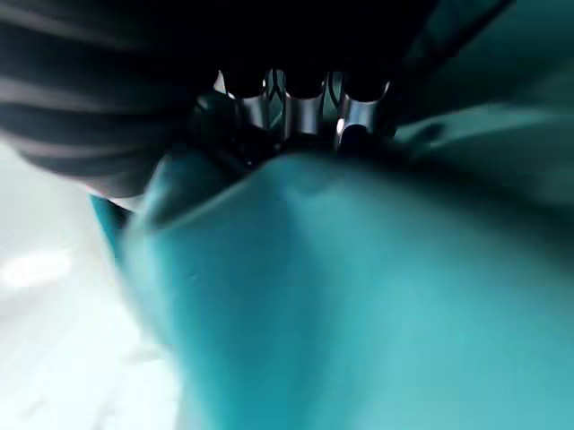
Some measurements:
Input: Looking at this photo, what's the depth of the point at (466,90)? No need to be exact.
Output: The estimated depth of the point at (466,90) from the camera is 133 mm.
Input: I want to know how far the point at (466,90) is from the point at (286,164). No need to be exact.
Output: The distance from the point at (466,90) to the point at (286,164) is 114 mm.
Input: I'm wondering how far the point at (349,106) is from the point at (213,216). No need to be exact.
Output: A string stretched from the point at (213,216) to the point at (349,106) would measure 51 mm.
Input: Which is nearest the camera out of the point at (126,38) and the point at (286,164)?
Output: Looking at the point at (126,38) and the point at (286,164), what sits nearer the lens is the point at (126,38).
Input: Can you tell if the point at (349,106) is more than 40 mm away from the camera?
Output: Yes
Input: Depth to the point at (417,50), please. No need to be exact.
Output: The camera's distance to the point at (417,50) comes out to 136 mm.
